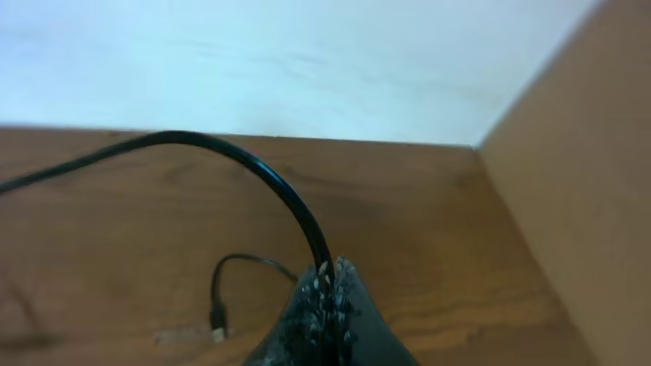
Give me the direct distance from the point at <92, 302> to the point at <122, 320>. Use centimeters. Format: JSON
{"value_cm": 4.1}
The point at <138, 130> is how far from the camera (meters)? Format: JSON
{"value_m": 0.516}
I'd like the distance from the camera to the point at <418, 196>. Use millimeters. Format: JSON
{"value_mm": 562}
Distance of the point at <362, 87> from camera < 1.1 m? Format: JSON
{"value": true}
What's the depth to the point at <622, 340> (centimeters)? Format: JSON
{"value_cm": 41.9}
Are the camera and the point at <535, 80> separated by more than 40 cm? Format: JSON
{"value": true}
